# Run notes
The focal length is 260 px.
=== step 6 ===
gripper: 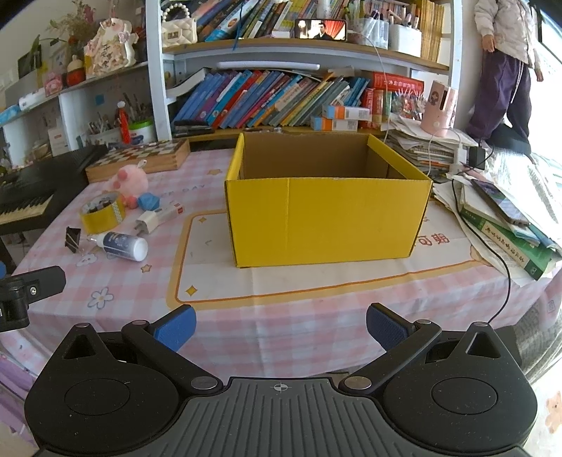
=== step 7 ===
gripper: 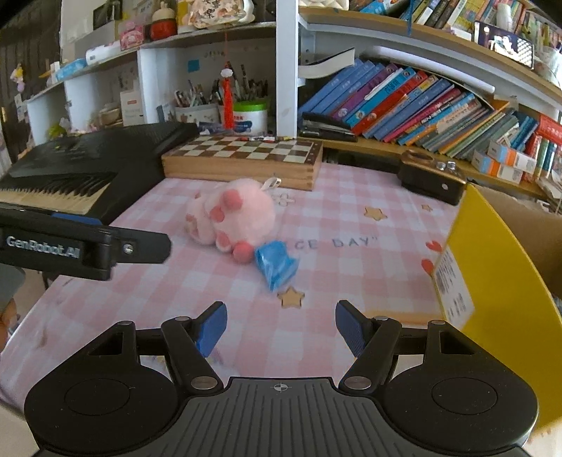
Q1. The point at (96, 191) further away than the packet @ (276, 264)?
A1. Yes.

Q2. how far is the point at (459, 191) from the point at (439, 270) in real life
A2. 9.4in.

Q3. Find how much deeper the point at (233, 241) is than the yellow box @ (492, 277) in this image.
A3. 4.9in.

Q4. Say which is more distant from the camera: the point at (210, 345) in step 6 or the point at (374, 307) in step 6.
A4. The point at (210, 345) in step 6.

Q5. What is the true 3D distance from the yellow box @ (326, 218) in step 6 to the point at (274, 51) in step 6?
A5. 27.3in.

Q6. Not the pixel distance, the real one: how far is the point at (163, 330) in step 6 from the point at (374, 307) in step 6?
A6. 3.9in.

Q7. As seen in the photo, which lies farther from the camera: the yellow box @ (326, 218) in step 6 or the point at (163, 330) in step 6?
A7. The yellow box @ (326, 218) in step 6.

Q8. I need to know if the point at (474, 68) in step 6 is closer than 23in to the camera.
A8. No.

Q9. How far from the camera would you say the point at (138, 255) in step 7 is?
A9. 5.0in.

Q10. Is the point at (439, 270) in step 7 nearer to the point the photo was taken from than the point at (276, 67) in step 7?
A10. Yes.

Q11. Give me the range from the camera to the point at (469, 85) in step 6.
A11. 34.6in.

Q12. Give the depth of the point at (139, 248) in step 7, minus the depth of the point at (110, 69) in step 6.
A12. -14.9in.

